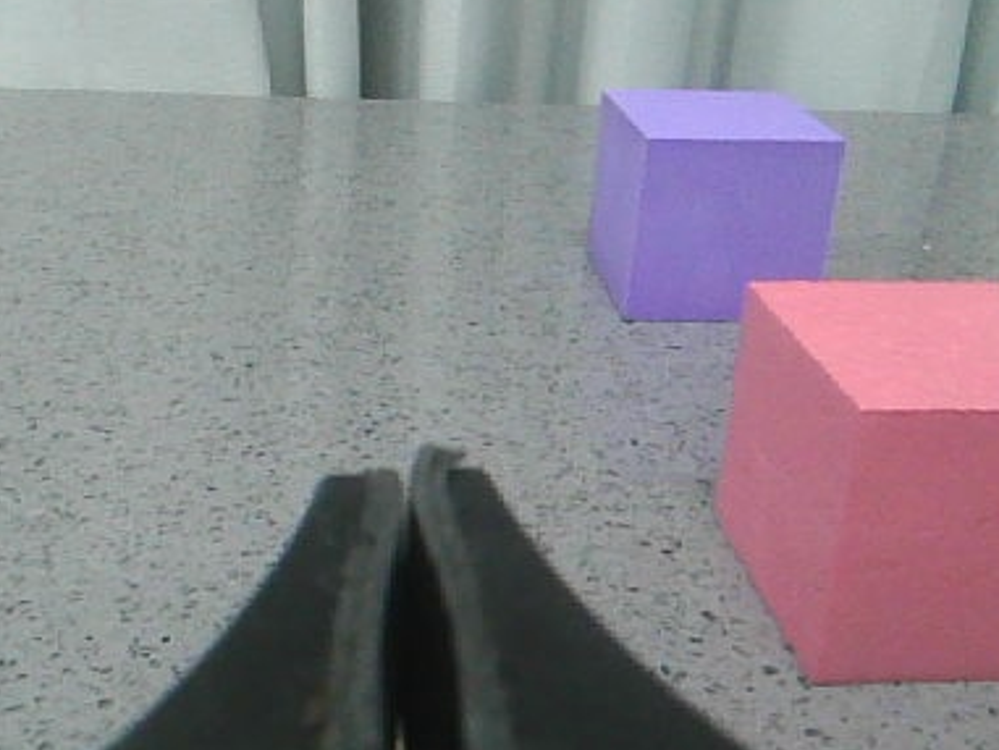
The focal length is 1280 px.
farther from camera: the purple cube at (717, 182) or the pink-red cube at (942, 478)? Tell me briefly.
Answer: The purple cube, by depth.
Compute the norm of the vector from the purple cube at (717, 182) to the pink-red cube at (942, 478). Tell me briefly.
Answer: About 6.6 in, straight-line.
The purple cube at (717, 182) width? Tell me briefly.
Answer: Somewhere near 3.1 in.
